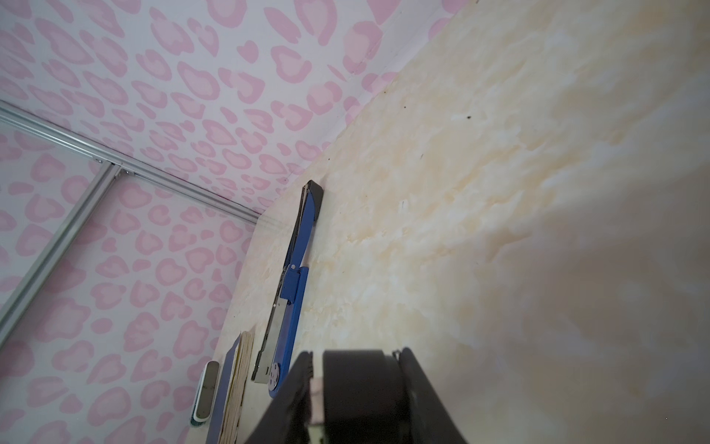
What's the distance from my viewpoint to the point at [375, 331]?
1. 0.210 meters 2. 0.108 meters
1. 0.210 meters

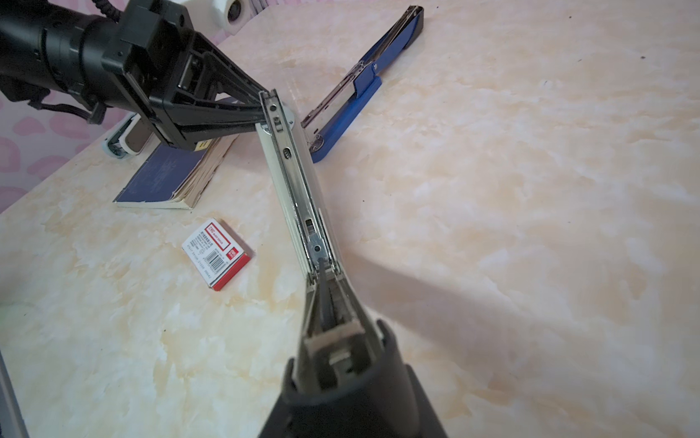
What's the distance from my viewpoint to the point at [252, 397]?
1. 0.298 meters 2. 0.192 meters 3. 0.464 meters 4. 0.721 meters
2. 0.192 meters

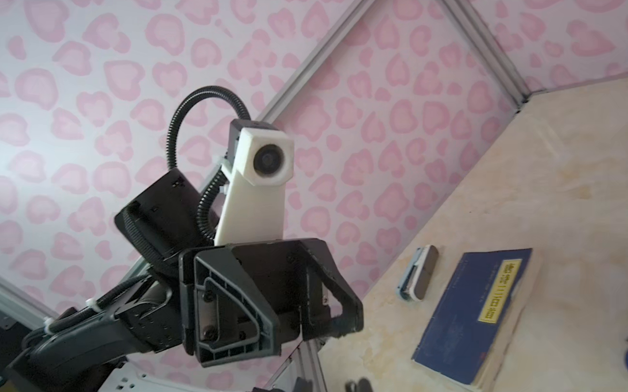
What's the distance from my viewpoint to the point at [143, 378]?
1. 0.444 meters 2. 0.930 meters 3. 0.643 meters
1. 0.444 meters

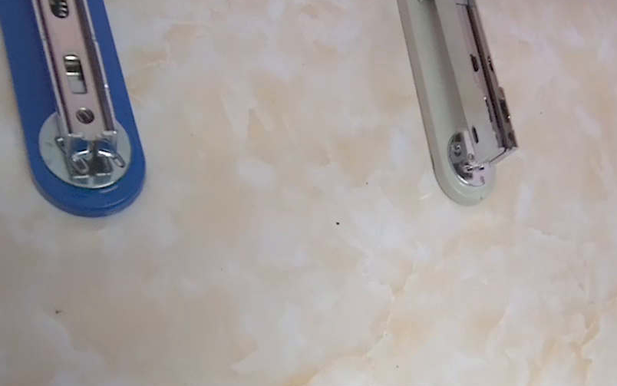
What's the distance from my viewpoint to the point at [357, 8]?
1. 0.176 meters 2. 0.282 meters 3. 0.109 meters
2. 0.282 meters

